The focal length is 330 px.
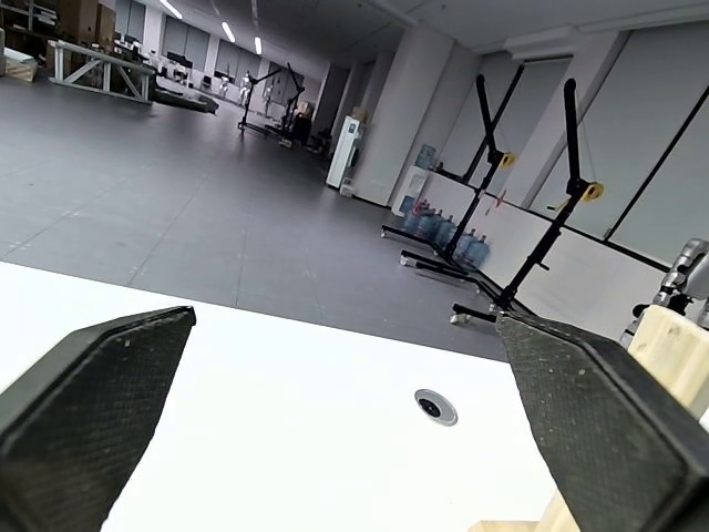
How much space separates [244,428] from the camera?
0.301 metres

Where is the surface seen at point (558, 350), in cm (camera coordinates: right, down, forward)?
(4.3, 1.3, 7.0)

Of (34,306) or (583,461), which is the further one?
(34,306)

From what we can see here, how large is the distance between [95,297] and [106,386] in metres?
0.397

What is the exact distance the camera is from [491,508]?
32.3 cm

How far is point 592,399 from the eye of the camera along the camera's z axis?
6.1 cm

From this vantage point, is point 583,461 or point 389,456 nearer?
point 583,461

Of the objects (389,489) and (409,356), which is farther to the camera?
(409,356)

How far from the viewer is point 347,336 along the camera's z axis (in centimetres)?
49.3

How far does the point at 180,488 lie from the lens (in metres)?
0.241

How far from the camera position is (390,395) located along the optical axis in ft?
1.357

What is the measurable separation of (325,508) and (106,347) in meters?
0.259

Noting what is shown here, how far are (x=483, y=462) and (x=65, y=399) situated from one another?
1.343ft

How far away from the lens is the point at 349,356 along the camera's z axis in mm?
453

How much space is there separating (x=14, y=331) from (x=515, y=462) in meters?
0.529

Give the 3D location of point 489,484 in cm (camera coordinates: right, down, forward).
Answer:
(13.9, 20.1, 34.8)

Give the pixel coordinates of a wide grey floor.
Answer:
(122, 211)

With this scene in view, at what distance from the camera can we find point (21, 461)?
43 mm
